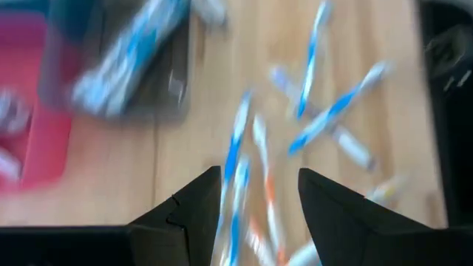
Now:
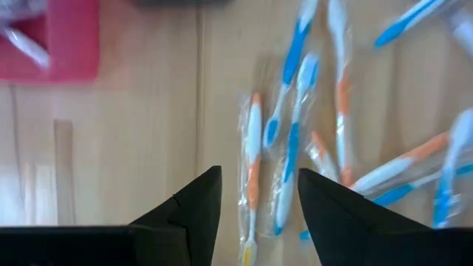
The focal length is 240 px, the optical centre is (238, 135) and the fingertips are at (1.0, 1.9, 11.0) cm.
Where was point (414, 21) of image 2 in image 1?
[312, 135]
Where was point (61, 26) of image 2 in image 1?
[41, 137]
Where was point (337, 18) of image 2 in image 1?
[260, 131]
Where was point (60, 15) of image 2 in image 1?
[42, 129]
